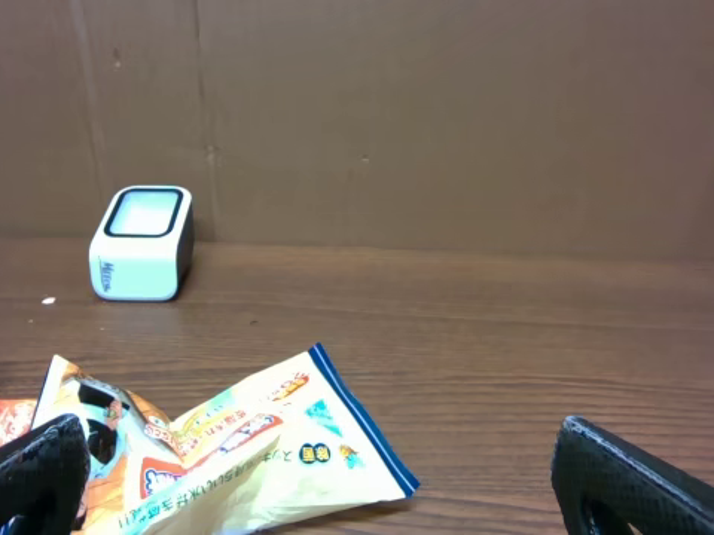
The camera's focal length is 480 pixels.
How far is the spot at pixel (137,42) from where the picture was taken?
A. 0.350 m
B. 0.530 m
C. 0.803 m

B

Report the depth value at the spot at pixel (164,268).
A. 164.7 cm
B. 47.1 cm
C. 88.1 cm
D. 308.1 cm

B

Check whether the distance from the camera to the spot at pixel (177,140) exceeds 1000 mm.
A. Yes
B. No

B

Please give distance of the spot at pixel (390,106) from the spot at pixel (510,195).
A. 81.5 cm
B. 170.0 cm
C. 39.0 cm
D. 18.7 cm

D

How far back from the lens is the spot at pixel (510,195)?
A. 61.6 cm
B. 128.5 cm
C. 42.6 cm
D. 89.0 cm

A

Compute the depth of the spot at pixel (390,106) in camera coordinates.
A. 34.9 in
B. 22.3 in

B

